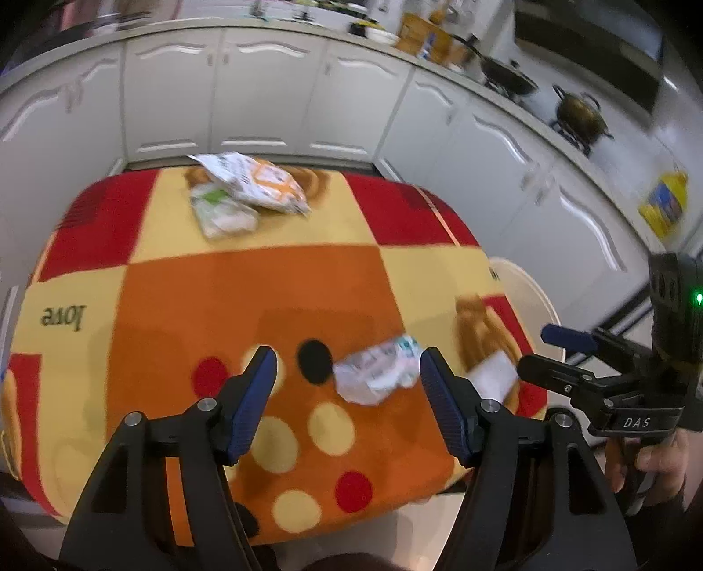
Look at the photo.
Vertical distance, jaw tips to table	0.066 m
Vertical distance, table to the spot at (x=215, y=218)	0.022 m
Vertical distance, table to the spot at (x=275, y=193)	0.027 m
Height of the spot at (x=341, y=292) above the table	0.000 m
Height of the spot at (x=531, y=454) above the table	0.126 m
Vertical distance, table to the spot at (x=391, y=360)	0.044 m
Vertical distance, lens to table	0.185 m
